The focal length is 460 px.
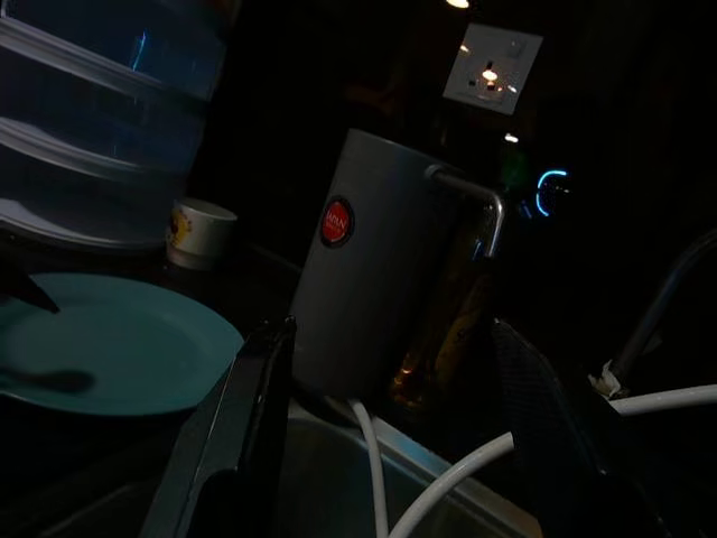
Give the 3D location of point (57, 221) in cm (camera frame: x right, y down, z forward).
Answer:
(-34.6, -4.6, 52.0)

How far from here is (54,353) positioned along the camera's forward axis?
0.323 meters

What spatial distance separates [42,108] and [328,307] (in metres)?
0.394

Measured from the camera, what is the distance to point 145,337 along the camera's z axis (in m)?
0.390

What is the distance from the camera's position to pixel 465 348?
44.5 cm

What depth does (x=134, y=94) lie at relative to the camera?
50.7cm

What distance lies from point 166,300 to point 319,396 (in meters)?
0.177

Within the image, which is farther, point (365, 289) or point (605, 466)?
point (365, 289)

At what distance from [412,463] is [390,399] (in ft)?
0.238

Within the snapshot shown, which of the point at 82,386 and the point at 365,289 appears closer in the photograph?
the point at 82,386

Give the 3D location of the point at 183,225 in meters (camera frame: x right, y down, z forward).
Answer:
(-0.226, -0.046, 0.586)

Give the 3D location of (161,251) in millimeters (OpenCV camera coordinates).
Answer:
(-266, -13, 614)

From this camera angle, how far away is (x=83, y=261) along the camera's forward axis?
1.691 feet

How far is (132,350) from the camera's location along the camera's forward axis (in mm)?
366

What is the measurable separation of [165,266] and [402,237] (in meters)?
0.347

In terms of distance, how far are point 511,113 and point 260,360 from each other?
0.467 m

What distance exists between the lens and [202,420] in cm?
7.4

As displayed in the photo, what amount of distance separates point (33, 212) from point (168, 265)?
0.157m

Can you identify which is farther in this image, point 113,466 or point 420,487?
point 420,487

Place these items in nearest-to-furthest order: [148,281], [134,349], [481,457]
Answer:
[481,457]
[134,349]
[148,281]

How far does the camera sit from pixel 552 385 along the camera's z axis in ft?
0.265

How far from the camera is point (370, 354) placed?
420mm

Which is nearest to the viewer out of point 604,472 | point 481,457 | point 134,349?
point 604,472
